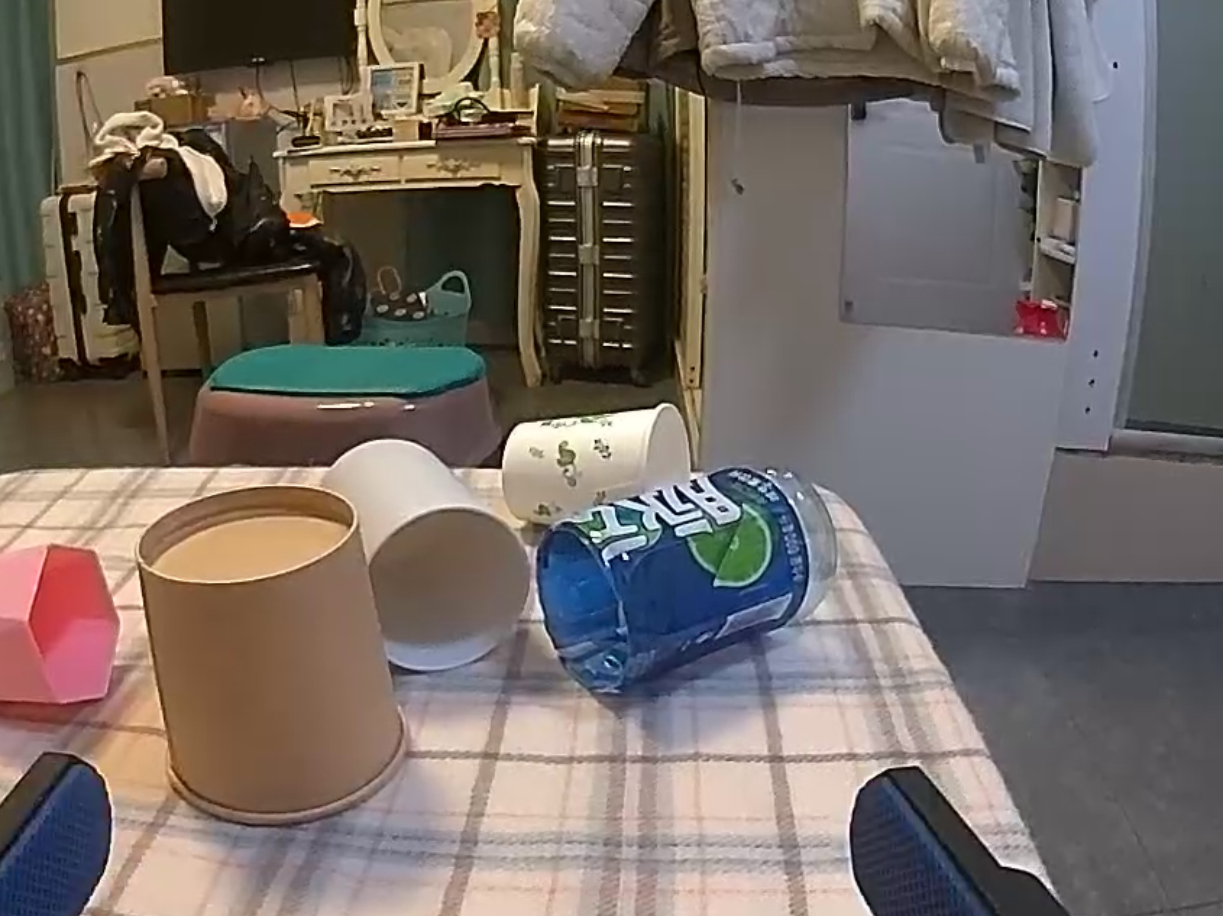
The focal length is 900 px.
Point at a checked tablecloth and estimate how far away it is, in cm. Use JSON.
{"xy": [559, 912], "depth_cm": 23.6}
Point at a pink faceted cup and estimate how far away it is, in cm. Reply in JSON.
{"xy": [5, 630], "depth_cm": 29.8}
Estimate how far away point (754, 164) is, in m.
1.167
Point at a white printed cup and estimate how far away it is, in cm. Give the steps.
Position in the image: (595, 463)
Edges: (503, 482), (688, 441)
Span in the image = √((688 − 503)² + (482 − 441)²) = 189 px
Actual span ≈ 9.5 cm
Depth = focal length × actual span / span in the image = 900 × 9.5 / 189 = 45.2 cm
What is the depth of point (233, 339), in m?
2.691
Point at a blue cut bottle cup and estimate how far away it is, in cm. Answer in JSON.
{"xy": [682, 579], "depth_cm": 31.6}
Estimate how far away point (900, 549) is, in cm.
137.6
